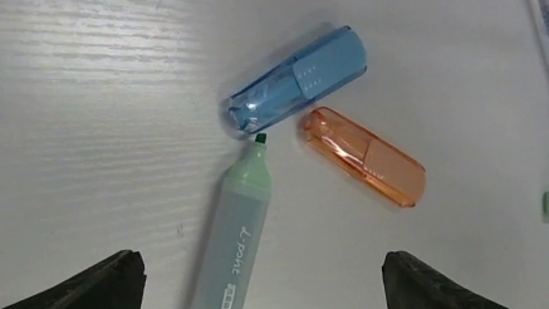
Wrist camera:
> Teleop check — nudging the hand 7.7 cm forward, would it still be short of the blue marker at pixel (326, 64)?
Yes
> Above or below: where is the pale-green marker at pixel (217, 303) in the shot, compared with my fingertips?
The pale-green marker at pixel (217, 303) appears below the fingertips in the shot.
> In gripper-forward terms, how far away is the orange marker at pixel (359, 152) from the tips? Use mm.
Roughly 100 mm.
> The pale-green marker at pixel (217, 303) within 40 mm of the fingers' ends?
No
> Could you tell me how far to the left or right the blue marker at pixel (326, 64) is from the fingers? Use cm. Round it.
3 cm to the right or so.
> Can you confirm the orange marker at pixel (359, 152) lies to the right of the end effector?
Yes
